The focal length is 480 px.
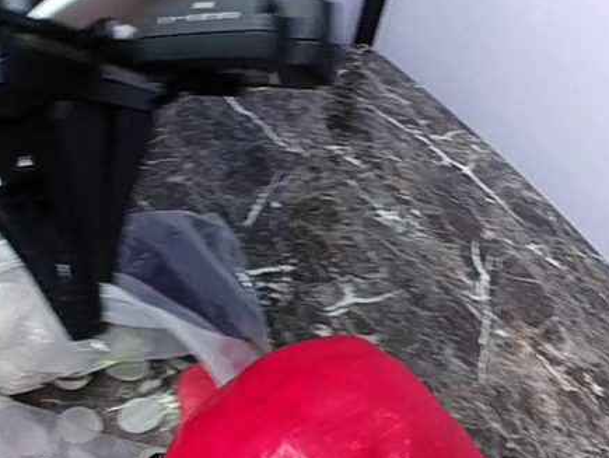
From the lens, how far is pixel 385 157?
1.807ft

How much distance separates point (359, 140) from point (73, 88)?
0.457 metres

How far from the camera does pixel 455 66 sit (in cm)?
68.9

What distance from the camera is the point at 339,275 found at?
0.405 meters

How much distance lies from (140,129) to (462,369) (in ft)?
0.997

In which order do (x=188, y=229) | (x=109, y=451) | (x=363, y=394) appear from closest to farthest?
(x=363, y=394) < (x=109, y=451) < (x=188, y=229)

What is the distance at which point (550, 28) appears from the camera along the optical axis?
1.739ft

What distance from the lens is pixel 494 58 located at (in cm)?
62.3

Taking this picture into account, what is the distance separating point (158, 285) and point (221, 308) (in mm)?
42

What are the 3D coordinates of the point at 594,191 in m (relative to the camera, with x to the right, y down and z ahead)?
(0.364, -0.050, 0.527)

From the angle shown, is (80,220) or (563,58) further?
(563,58)

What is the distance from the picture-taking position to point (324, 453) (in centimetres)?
6.6

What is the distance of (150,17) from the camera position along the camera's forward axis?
11.8 cm

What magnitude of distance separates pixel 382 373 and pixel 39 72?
123 mm

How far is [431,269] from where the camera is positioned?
1.411 ft

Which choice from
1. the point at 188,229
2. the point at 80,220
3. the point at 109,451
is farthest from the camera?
the point at 188,229

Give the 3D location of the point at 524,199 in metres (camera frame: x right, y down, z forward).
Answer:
(0.272, -0.038, 0.552)

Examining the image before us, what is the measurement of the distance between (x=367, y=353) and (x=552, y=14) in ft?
2.013

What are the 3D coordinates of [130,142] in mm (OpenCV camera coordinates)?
(-61, -30, 160)

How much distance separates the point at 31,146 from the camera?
136 millimetres

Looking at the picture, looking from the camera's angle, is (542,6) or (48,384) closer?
(48,384)

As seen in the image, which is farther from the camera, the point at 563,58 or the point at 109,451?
the point at 563,58

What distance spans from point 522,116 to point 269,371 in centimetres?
62.9
